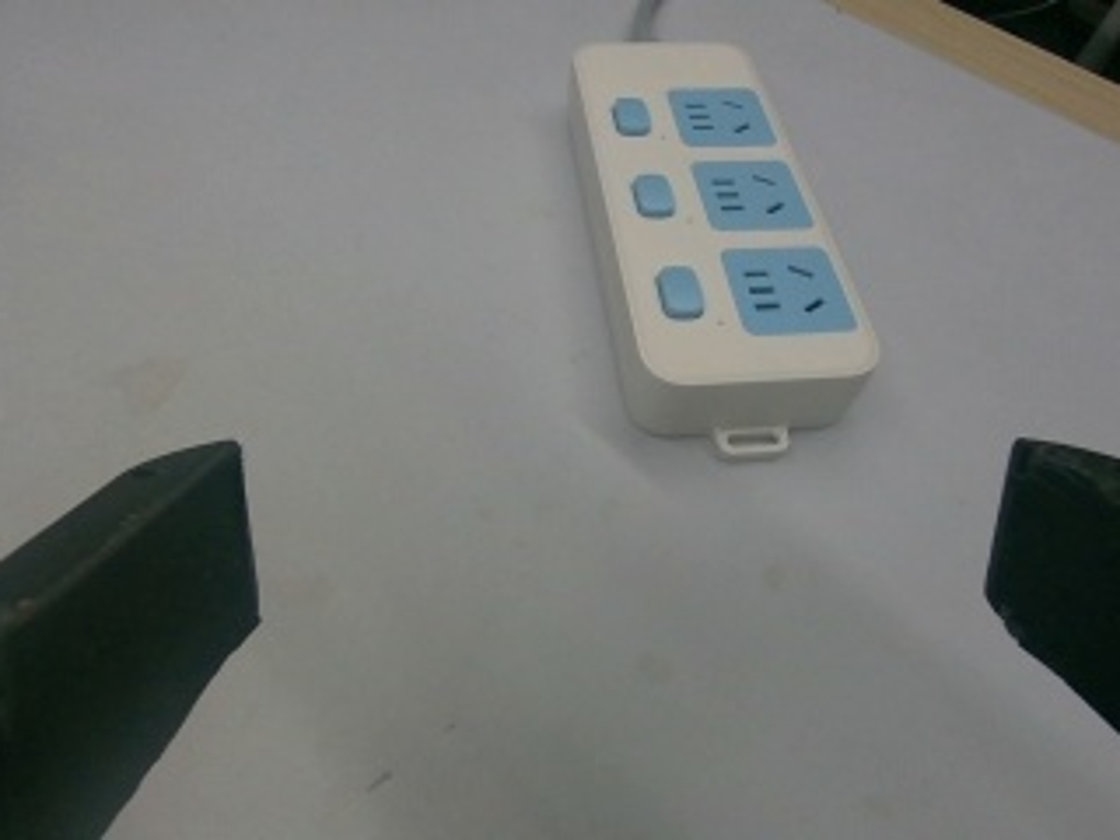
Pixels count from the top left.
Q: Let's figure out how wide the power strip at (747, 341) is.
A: About 2.9 in
